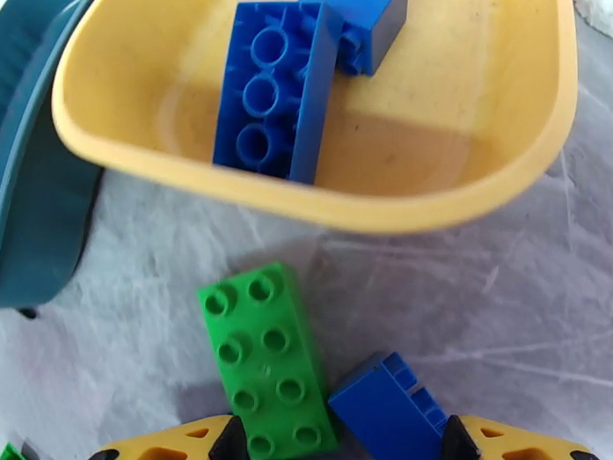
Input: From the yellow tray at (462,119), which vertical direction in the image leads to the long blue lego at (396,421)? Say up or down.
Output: down
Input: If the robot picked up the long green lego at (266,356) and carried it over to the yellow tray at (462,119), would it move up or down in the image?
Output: up
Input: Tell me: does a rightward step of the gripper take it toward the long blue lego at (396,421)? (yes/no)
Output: yes
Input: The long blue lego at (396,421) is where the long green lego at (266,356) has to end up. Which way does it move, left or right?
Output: right
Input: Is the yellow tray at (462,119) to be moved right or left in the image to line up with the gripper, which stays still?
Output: left
